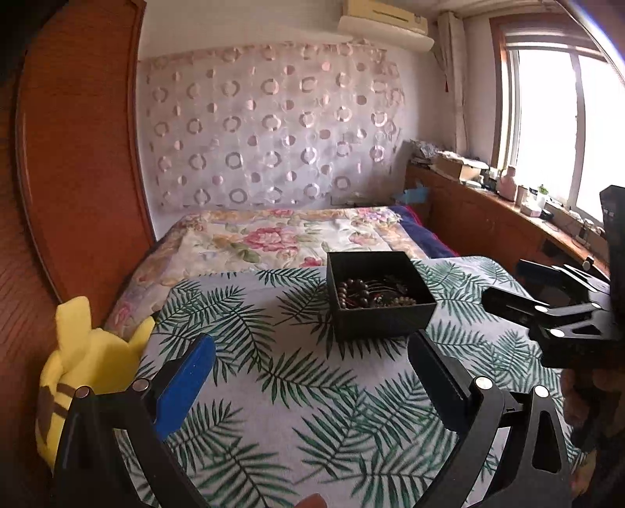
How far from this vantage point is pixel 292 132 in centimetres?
176.5

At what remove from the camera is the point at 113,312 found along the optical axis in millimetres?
593

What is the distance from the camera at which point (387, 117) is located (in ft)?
5.802

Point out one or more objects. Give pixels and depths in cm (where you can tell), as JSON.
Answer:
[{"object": "wooden wardrobe", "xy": [79, 156]}, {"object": "floral quilt", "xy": [281, 238], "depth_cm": 115.3}, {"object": "leaf-print cloth", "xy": [297, 397], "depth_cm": 22.5}, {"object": "wooden counter", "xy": [499, 219], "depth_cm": 112.7}, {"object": "black open box", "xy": [381, 308], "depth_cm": 26.0}, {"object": "yellow plush toy", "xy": [89, 367]}]

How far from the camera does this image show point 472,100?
1.371 metres

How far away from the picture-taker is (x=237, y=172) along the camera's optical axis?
1.854 metres

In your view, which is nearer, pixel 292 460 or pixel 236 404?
pixel 292 460

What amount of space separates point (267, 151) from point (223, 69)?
2.799 ft

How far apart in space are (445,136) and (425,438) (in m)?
2.399

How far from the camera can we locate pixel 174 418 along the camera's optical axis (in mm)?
65

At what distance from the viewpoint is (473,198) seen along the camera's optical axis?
1.330 m

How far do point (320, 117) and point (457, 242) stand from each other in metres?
1.472

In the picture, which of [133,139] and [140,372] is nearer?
[140,372]

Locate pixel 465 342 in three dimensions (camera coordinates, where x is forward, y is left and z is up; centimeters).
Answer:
(27.4, -21.3, -10.8)

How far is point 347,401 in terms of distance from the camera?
0.724 ft

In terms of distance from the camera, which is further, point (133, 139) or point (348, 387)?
point (133, 139)

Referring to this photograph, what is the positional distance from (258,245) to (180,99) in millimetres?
1562

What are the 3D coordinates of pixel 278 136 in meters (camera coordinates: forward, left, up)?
(1.760, 0.280, 1.063)
